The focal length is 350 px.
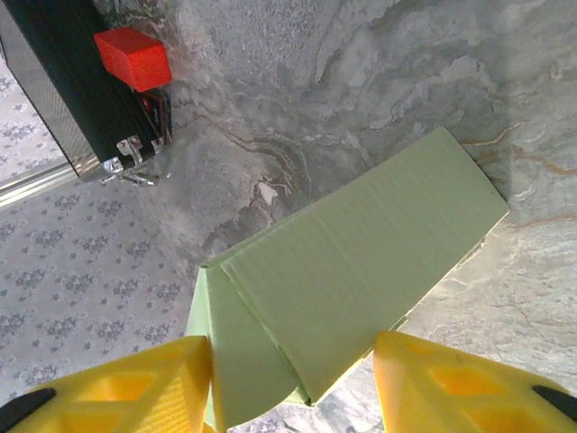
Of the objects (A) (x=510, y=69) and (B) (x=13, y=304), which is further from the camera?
(B) (x=13, y=304)

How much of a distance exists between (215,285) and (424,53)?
0.348ft

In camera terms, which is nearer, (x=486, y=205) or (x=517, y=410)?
(x=517, y=410)

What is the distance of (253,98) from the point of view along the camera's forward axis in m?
0.21

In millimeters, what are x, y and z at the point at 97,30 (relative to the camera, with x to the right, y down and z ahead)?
(-178, -173, 323)

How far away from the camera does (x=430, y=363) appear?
0.236 feet

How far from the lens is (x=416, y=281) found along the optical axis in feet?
0.35

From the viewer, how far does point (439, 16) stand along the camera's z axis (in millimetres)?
114

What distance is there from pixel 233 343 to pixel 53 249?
2.595 feet

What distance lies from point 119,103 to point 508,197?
334 millimetres

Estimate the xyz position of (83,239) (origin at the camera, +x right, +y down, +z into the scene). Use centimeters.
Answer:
(-43.9, 4.8, 74.4)

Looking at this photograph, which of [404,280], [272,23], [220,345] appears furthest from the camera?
[272,23]

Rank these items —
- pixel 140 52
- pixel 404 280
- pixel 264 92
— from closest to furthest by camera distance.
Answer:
pixel 404 280, pixel 264 92, pixel 140 52

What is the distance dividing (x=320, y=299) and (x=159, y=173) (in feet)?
1.33

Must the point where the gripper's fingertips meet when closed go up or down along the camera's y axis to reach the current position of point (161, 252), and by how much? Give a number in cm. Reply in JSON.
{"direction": "down", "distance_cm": 3.8}

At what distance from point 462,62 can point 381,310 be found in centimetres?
8.5

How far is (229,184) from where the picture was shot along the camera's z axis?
305mm

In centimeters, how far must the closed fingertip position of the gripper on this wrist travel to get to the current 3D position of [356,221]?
4.1

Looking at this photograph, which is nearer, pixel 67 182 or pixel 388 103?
pixel 388 103

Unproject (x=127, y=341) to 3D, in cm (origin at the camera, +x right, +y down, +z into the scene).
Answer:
(-32.2, 24.7, 69.4)

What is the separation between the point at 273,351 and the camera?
3.46 inches

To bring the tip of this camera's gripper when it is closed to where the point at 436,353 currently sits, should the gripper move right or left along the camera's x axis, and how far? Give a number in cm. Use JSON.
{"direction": "right", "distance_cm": 3.1}

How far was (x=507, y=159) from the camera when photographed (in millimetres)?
121

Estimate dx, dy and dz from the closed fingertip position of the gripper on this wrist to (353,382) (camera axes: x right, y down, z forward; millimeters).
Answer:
(59, 118, 232)

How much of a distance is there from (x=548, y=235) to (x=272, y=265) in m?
0.10

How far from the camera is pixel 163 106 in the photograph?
0.31 meters

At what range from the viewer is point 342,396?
0.37 meters
